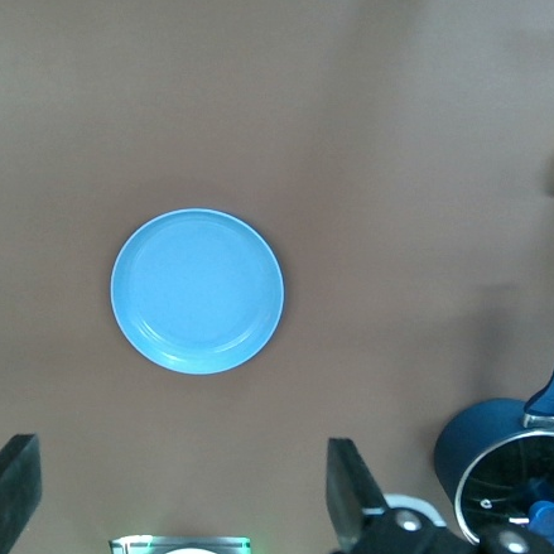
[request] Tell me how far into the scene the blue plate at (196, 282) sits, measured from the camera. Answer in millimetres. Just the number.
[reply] 575
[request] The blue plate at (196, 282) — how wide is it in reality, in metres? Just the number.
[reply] 0.200
